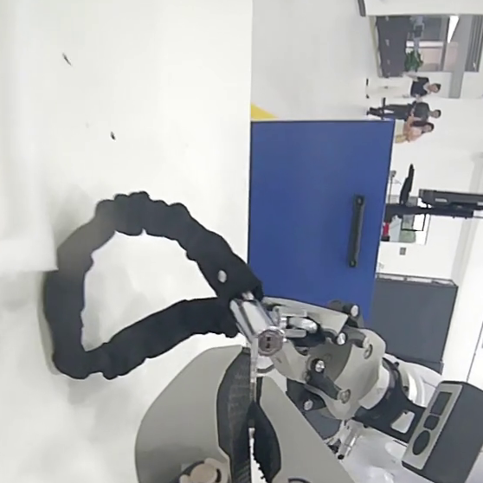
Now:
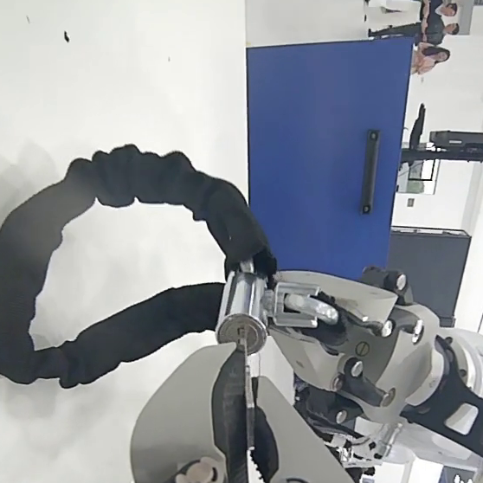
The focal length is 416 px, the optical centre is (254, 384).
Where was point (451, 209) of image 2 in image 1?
[441, 259]
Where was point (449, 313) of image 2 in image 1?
[437, 358]
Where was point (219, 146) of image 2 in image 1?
[225, 211]
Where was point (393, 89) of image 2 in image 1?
[376, 162]
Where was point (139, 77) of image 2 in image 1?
[164, 160]
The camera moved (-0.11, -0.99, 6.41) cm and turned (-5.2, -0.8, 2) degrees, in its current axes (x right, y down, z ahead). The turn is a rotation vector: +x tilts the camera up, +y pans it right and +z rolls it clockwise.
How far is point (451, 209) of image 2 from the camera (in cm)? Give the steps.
Match in image 1: (441, 259)
Lens distortion: small
Corrected for the turn = (441, 259) rotated by (5.2, 0.8, -2) degrees = (449, 209)
Parallax in x = 449 - 451 = -2 px, too small to triangulate
Estimated depth: about 540.9 cm
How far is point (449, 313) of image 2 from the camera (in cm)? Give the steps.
Match in image 1: (437, 358)
Lens distortion: small
Corrected for the turn = (437, 358) rotated by (5.2, 0.8, -2) degrees = (444, 313)
Parallax in x = 444 - 449 = -5 px, too small to triangulate
Estimated depth: about 374.7 cm
